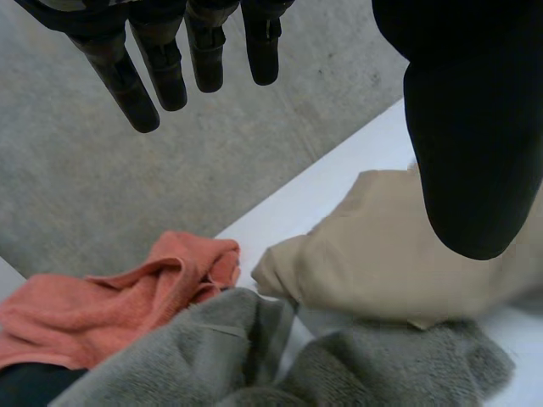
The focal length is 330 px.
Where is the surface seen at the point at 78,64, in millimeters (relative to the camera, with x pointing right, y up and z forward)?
(-311, 228, 530)

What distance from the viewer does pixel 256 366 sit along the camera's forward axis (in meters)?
0.301

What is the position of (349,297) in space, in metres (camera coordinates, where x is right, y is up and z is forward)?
(0.058, -0.067, 0.247)

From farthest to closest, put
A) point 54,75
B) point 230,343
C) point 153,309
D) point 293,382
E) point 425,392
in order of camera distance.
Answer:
point 54,75 > point 153,309 > point 230,343 > point 293,382 > point 425,392

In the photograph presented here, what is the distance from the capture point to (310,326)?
1.074ft

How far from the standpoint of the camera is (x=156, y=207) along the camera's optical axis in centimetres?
62.3

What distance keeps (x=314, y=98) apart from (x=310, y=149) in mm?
105

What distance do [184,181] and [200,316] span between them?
37.8cm

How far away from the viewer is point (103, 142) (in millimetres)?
567

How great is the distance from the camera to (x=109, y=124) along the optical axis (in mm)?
565

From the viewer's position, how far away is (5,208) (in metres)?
0.536

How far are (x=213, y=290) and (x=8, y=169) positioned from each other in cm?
40.7

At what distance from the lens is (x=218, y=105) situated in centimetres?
62.4

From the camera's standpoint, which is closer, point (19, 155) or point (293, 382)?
point (293, 382)

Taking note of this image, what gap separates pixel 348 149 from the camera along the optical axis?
2.226ft

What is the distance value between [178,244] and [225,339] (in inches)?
7.88

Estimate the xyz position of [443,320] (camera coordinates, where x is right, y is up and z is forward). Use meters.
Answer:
(0.118, -0.079, 0.227)

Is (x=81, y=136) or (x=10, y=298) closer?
(x=10, y=298)

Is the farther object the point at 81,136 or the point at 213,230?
the point at 213,230

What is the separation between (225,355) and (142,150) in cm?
43.8

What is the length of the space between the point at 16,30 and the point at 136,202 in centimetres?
30.8

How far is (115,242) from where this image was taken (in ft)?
2.000

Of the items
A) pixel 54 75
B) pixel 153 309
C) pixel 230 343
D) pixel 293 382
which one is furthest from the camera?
pixel 54 75
